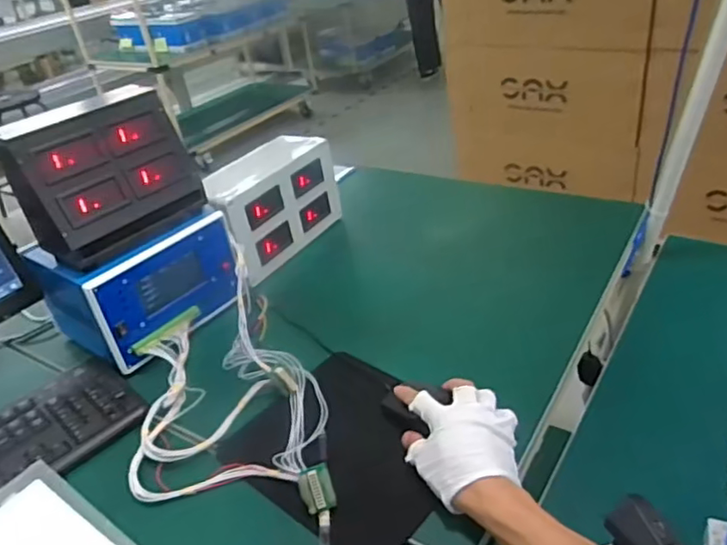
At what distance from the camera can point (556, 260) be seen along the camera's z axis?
1101 millimetres

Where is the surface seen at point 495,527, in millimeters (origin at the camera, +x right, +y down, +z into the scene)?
(109, 212, 489)

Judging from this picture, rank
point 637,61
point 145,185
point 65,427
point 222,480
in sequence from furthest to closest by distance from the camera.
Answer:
point 637,61
point 145,185
point 65,427
point 222,480

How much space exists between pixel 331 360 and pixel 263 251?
10.01 inches

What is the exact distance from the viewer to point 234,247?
83.8 centimetres

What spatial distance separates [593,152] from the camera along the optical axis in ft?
6.32

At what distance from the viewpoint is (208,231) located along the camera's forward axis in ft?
2.67

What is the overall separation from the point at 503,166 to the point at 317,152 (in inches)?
52.44

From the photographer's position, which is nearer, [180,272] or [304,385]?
[304,385]

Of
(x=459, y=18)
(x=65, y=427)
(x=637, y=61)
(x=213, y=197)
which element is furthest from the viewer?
(x=459, y=18)

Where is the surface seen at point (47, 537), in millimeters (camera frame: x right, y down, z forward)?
(-204, 172, 396)

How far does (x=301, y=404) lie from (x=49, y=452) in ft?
0.90

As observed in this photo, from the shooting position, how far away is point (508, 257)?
1190mm

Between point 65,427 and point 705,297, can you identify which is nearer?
point 65,427

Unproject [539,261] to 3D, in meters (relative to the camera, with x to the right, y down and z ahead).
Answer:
(0.340, -0.021, 1.133)

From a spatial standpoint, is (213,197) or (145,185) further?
(213,197)

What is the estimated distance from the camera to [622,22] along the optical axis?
1701 millimetres

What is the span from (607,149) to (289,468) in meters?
1.65

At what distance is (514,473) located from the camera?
55.5cm

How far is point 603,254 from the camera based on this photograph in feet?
3.29

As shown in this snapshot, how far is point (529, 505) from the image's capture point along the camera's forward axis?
1.614 ft

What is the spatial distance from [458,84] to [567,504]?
165.7cm

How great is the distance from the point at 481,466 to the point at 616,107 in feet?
5.24
